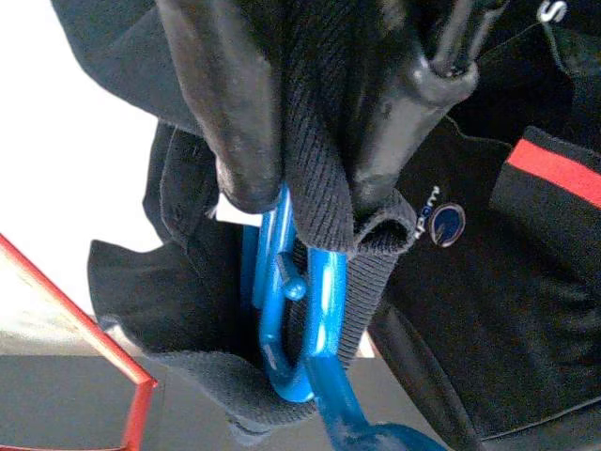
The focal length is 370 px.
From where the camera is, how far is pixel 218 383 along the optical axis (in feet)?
0.365

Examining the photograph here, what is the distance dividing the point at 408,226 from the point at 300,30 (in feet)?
0.144

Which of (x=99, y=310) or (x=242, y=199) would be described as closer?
(x=242, y=199)

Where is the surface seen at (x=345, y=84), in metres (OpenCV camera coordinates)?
(0.008, -0.026, 0.065)

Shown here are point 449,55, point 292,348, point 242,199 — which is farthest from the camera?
point 292,348

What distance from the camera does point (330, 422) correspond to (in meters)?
0.083

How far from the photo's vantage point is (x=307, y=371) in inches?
3.65

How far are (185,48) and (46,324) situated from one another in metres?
1.161

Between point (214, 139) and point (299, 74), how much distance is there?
1.9cm

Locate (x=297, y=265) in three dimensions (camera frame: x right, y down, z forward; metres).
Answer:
(-0.001, 0.010, 0.110)

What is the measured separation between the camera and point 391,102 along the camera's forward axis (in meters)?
0.060

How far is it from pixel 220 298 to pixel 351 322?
0.053 m

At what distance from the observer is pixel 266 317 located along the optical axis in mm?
121

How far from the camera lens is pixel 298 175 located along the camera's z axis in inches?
2.67

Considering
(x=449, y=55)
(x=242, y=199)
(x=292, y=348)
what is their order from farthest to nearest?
(x=292, y=348), (x=242, y=199), (x=449, y=55)

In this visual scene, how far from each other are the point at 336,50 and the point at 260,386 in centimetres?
9.7

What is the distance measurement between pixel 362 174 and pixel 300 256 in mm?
47

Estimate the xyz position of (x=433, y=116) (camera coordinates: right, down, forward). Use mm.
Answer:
(22, -19, 62)

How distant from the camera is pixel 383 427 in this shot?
0.078 meters

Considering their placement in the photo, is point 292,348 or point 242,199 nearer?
point 242,199

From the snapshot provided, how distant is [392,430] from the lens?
7.7 centimetres

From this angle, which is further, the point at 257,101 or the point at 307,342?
the point at 307,342

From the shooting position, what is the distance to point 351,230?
0.069 meters
